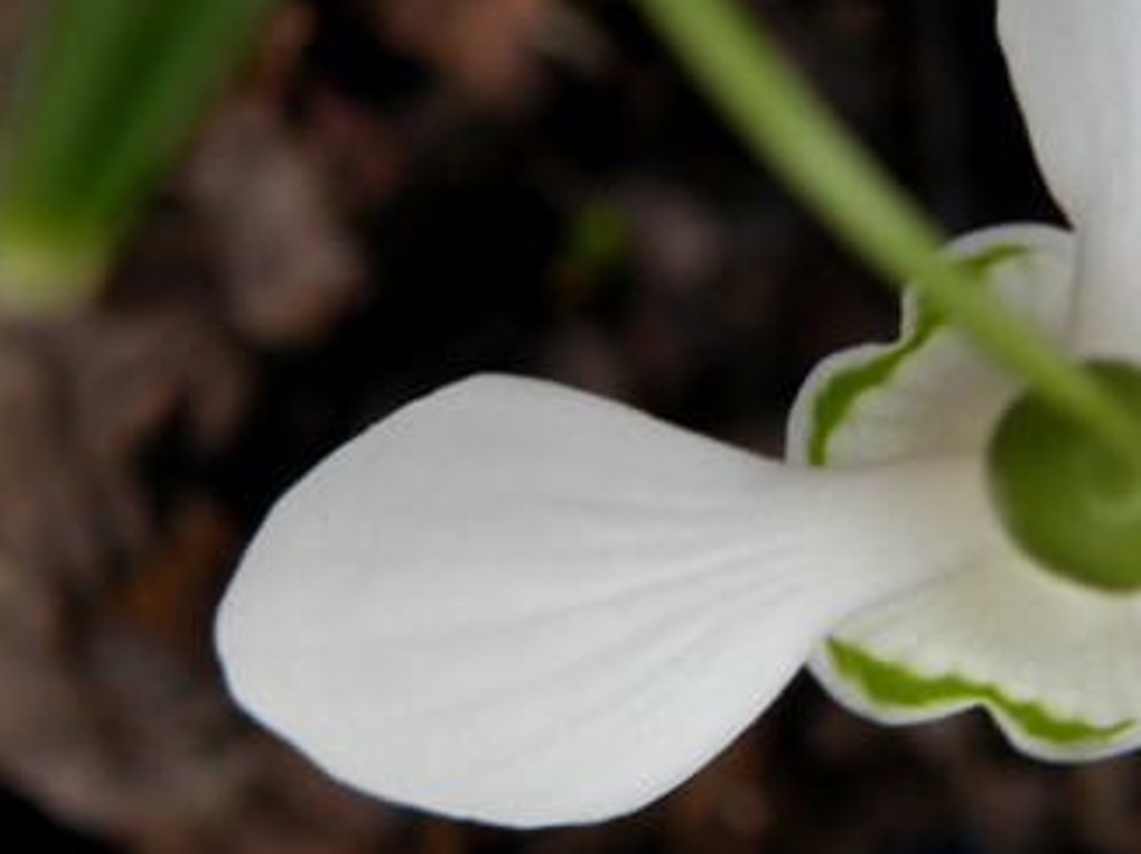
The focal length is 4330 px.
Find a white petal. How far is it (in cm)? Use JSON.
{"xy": [561, 596], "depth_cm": 12.5}
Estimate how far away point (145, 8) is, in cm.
8.4
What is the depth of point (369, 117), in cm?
18.1
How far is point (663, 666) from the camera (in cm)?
12.6
